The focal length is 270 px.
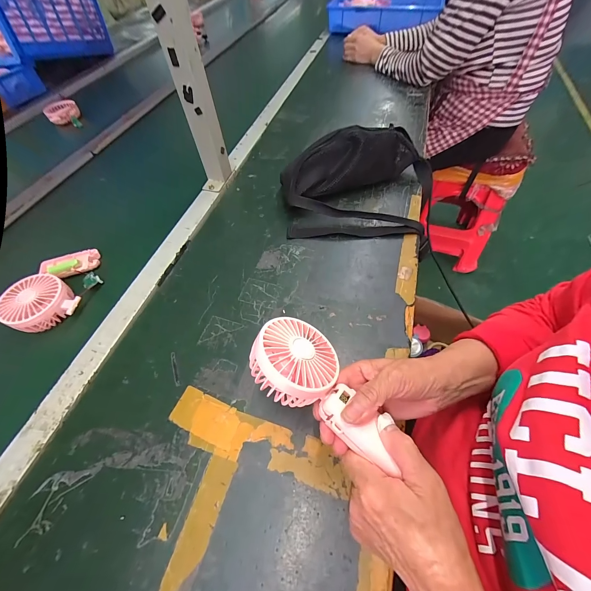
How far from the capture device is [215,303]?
1.382 feet

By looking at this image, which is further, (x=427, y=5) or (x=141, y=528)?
(x=427, y=5)

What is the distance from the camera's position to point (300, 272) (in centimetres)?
44.4

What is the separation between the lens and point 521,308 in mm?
334

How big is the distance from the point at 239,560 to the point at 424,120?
3.033 ft

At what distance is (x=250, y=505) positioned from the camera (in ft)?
0.925

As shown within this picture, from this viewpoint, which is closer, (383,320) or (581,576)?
(581,576)

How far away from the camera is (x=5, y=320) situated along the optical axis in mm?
376

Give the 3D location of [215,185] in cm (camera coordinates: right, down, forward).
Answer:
(-16.6, -22.7, 56.2)

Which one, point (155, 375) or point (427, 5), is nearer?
point (155, 375)

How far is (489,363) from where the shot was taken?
288 mm

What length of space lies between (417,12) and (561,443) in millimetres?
1395

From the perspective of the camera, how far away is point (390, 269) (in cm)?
44.0

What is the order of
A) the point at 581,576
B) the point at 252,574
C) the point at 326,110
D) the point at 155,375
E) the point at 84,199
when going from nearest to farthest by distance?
the point at 581,576
the point at 252,574
the point at 155,375
the point at 84,199
the point at 326,110

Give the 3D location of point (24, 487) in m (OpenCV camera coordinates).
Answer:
(-0.296, 0.210, 0.299)

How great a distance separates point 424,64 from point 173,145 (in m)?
0.729

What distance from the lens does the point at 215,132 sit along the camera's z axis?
491 mm

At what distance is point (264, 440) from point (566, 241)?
1653mm

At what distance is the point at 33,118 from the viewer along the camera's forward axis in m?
0.841

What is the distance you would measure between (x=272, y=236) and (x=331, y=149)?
195 mm

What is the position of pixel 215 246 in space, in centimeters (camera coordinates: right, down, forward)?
(-14.4, -8.9, 49.1)

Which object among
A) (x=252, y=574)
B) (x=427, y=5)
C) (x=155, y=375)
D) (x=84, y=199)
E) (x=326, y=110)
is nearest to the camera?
(x=252, y=574)

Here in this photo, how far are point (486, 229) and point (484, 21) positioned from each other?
65.2 centimetres
